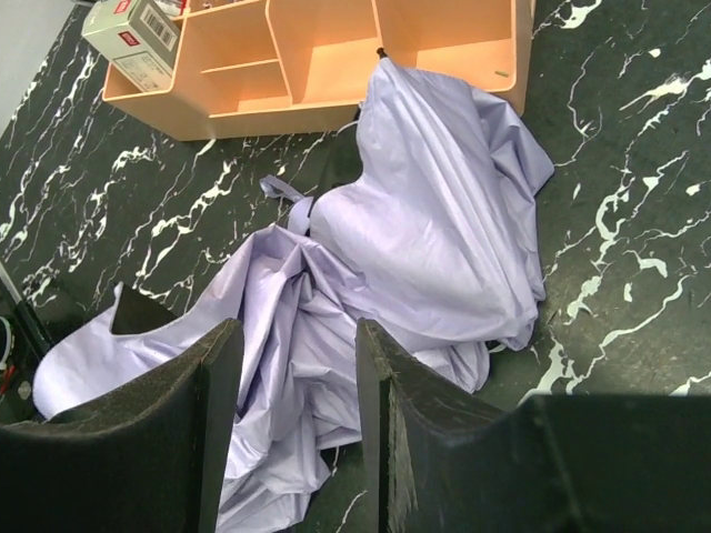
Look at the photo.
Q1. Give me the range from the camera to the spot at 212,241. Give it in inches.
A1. 17.0 inches

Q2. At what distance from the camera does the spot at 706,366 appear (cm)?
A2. 27.0 centimetres

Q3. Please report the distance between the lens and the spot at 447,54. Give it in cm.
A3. 36.4 centimetres

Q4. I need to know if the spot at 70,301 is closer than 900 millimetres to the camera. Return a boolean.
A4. True

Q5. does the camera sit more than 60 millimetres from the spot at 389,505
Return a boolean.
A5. True

